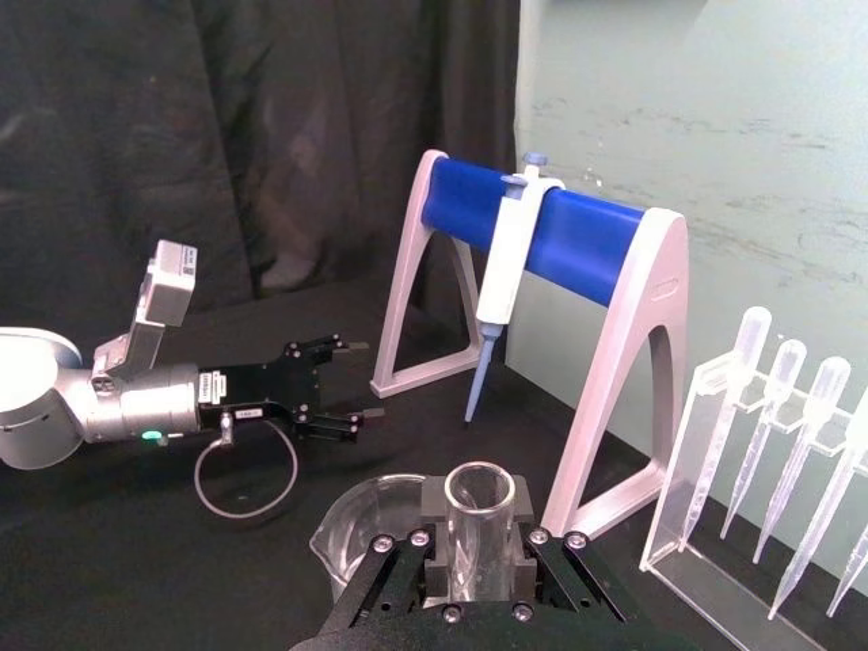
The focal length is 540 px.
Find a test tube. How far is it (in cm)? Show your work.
Pixel: (480, 488)
Edges: (447, 532), (511, 530)
Span in pixels = √((511 − 447)² + (532 − 530)²) = 64 px
Physical span ≈ 1.7 cm
Distance = focal length × physical span / span in pixels = 540 × 1.7 / 64 = 14.3 cm
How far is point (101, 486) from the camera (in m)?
0.49
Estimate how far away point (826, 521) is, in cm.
31.3
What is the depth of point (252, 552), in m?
0.43
